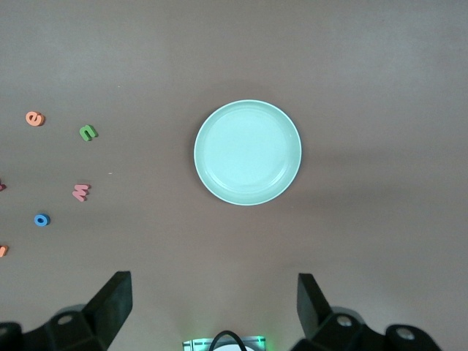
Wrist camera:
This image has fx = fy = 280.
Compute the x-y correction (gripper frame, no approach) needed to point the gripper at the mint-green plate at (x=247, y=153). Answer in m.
Move the gripper 0.037 metres right and 0.060 metres up.
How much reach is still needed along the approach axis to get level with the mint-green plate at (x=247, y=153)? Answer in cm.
Around 38.7 centimetres to go.
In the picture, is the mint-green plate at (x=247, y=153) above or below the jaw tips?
The mint-green plate at (x=247, y=153) appears above the jaw tips in the picture.
